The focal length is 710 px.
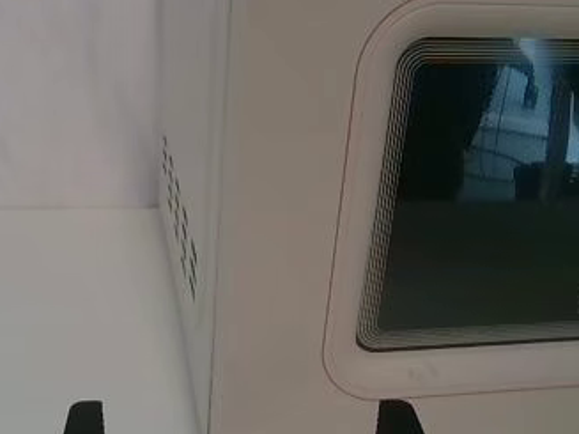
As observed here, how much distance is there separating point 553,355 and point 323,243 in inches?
4.76

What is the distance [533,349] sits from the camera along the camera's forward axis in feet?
1.011

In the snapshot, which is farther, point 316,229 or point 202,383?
point 202,383

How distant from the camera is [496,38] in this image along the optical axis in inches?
9.46

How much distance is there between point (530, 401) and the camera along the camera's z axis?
0.315 metres

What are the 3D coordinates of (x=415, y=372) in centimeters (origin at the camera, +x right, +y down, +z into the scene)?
(5.0, 6.3, 29.6)

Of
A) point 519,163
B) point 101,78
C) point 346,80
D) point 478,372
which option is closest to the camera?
point 346,80

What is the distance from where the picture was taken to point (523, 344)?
12.12 inches

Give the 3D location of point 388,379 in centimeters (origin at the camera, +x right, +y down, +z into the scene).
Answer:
(3.9, 6.6, 29.4)

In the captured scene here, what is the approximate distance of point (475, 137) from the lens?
260mm

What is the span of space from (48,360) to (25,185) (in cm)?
21.5

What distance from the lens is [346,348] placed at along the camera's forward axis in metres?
0.282

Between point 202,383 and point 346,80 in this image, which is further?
point 202,383

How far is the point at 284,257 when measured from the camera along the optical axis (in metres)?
0.257

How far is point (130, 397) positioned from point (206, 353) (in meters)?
0.080

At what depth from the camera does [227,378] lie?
27.6 cm

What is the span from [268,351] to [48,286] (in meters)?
0.223

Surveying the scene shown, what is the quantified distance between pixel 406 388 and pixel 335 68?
139mm

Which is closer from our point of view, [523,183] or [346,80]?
[346,80]

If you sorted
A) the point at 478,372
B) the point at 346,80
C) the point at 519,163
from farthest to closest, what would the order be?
the point at 478,372 > the point at 519,163 > the point at 346,80

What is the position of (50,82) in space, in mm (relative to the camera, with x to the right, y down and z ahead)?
(-180, -102, 510)

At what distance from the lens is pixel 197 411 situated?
1.071 feet

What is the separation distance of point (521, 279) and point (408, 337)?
51 millimetres
